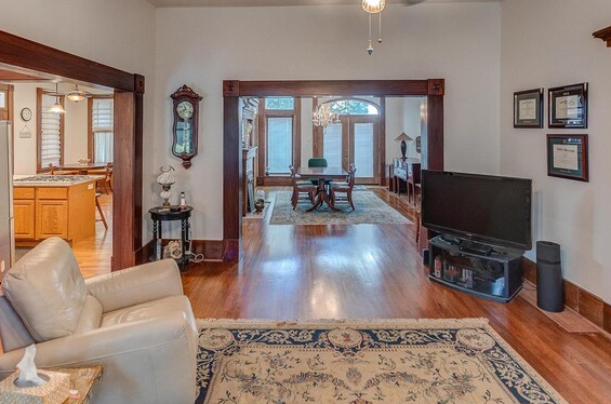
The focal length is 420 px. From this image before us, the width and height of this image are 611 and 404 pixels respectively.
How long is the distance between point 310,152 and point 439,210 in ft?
31.6

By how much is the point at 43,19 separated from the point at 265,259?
3332mm

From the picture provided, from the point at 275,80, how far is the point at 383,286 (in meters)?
2.67

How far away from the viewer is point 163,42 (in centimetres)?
491

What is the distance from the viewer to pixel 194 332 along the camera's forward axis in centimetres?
212

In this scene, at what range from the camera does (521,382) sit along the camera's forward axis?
2.46 metres

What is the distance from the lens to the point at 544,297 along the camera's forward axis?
360 cm

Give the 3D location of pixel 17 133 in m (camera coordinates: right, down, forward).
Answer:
(-6.01, -1.44, 8.67)

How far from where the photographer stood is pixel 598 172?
10.7ft

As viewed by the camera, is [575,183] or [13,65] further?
[575,183]

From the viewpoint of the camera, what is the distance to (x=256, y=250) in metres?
5.71

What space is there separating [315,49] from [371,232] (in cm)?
316

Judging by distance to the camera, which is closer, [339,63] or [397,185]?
[339,63]

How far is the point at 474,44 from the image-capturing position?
483cm

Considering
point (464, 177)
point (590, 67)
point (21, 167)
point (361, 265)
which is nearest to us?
point (590, 67)

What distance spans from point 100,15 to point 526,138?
4.32 metres

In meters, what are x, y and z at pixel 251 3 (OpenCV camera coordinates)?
(-0.62, -2.27, 4.74)

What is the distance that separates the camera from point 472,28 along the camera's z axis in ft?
15.8

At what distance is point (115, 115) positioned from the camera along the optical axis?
14.5 feet

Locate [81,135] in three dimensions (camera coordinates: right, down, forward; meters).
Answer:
(-5.94, -1.77, 11.01)

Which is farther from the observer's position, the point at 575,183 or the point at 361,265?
the point at 361,265

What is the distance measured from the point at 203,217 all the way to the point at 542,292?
12.1ft

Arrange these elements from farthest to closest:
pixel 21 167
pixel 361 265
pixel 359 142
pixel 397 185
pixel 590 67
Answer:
pixel 359 142
pixel 397 185
pixel 21 167
pixel 361 265
pixel 590 67
